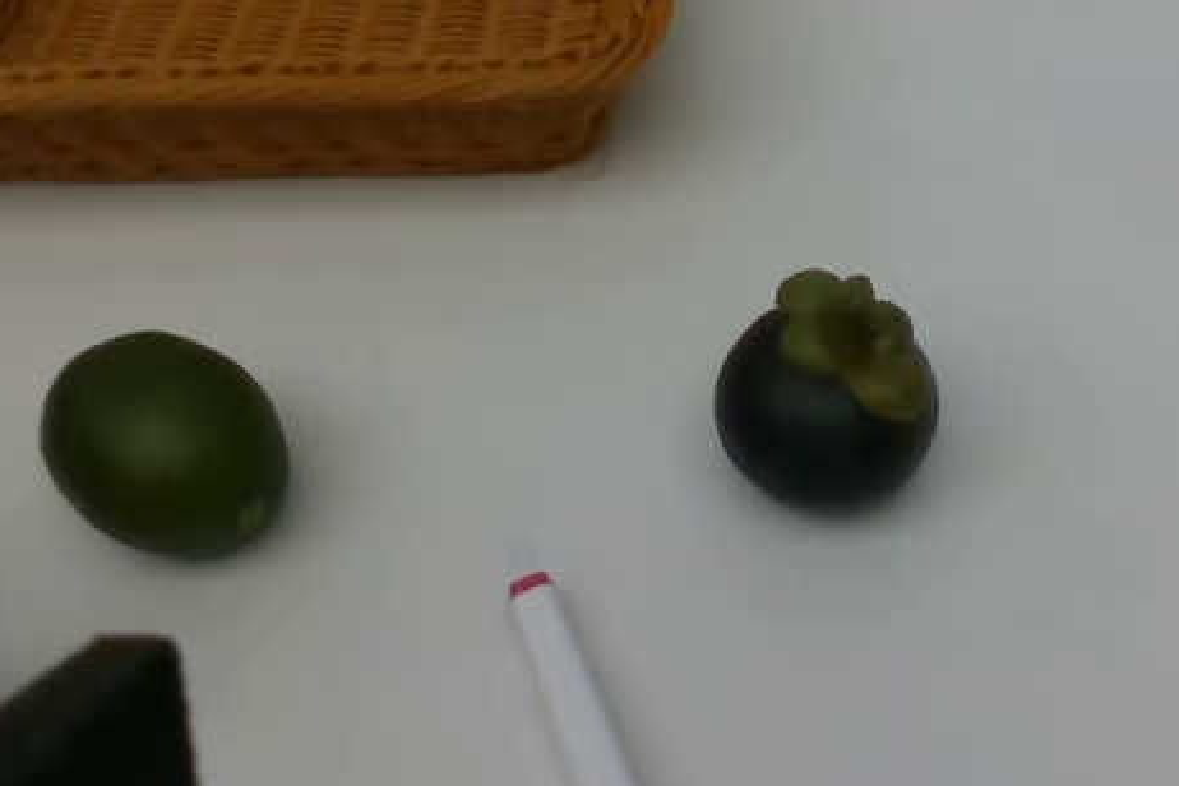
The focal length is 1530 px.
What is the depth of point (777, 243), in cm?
51.0
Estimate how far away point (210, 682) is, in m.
0.415
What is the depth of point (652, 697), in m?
0.403
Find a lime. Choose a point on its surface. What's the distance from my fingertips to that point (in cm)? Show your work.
Where the fingertips would meet: at (782, 708), depth ≈ 12.0 cm
Lime: at (162, 437), depth ≈ 40.6 cm
Forward = object depth - fingertip depth = 40.6 - 12.0 = 28.6 cm
Right of the fingertips ≈ -15.2 cm
Down from the fingertips ≈ 0.2 cm
Total distance = sqrt(forward^2 + right^2 + down^2) = sqrt(28.6^2 + (-15.2)^2 + 0.2^2) = 32.4 cm
